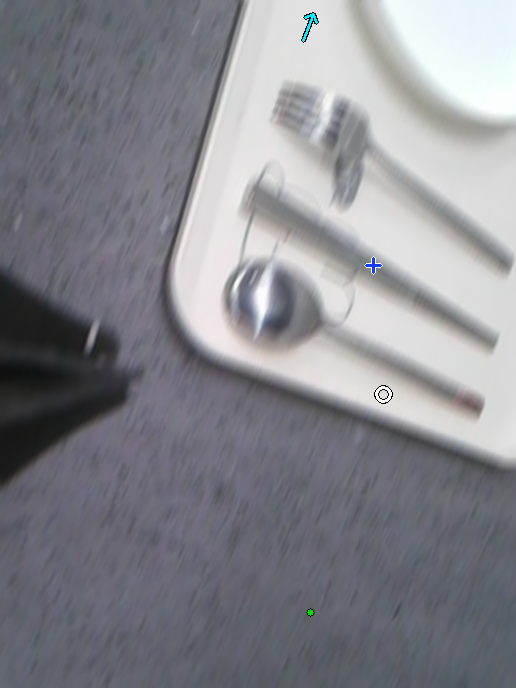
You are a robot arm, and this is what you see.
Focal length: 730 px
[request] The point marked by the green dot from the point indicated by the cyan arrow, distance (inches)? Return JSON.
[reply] {"answer_in": 11.5}
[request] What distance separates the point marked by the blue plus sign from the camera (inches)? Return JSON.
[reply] {"answer_in": 15.0}
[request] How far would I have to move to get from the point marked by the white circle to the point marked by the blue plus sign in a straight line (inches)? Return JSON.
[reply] {"answer_in": 2.7}
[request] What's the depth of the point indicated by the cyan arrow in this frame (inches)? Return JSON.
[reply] {"answer_in": 14.4}
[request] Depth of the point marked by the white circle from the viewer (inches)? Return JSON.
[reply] {"answer_in": 15.2}
